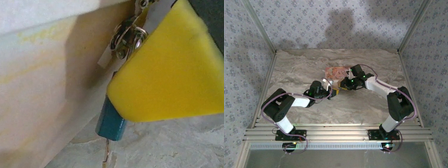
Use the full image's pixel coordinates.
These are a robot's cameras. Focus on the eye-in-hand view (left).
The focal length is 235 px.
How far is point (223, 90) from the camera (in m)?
0.062
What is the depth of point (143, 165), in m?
0.226
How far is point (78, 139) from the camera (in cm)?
20.0
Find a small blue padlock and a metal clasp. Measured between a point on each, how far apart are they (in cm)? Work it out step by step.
Small blue padlock: pixel (110, 127), depth ≈ 8.5 cm
Metal clasp: pixel (130, 34), depth ≈ 8.8 cm
Offset in the image plane ≈ 3.6 cm
Depth offset = 8.8 - 8.5 = 0.3 cm
Total distance = √(offset in the image plane² + depth offset²) = √(3.6² + 0.3²) = 3.6 cm
